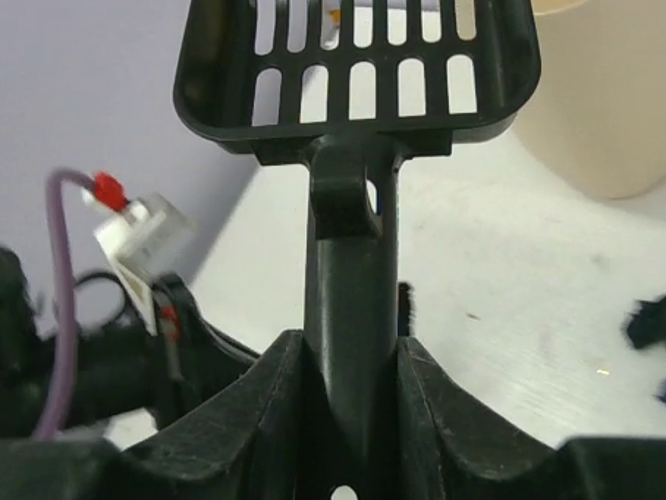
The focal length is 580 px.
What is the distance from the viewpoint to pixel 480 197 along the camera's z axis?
0.613m

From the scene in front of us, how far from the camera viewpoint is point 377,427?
0.120 metres

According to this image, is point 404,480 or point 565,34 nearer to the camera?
point 404,480

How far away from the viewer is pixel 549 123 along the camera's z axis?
450 millimetres

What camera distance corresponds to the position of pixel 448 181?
0.645m

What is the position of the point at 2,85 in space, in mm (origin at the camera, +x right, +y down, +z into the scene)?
(-346, -172, 626)

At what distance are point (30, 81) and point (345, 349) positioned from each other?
0.647 metres

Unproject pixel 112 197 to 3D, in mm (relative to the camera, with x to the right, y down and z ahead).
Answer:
(-128, -31, 344)

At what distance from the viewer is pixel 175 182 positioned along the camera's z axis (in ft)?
2.645

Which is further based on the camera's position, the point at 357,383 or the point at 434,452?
the point at 357,383

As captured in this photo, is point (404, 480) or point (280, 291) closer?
point (404, 480)

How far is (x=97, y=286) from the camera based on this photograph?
2.493 feet

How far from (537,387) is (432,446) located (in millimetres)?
460

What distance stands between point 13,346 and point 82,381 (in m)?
0.048

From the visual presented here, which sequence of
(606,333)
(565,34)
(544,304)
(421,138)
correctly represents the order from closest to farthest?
(421,138)
(565,34)
(606,333)
(544,304)

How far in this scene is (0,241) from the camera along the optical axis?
0.663 meters

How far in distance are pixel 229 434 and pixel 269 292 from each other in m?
0.643

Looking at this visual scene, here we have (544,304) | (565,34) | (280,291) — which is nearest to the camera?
(565,34)

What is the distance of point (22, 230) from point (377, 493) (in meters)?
0.675

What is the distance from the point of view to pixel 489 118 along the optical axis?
147 millimetres

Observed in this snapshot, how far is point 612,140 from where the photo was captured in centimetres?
44.2

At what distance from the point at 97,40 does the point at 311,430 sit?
2.233ft

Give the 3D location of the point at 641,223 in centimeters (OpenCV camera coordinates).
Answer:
(28.0, -2.4, 50.9)
